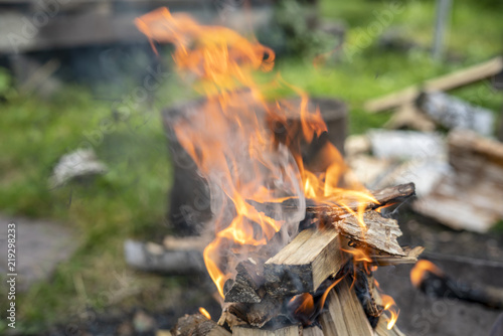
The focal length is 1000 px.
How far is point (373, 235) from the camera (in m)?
1.250
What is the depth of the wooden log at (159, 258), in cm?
220.1
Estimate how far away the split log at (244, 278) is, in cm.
117.0
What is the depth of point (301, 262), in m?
1.153
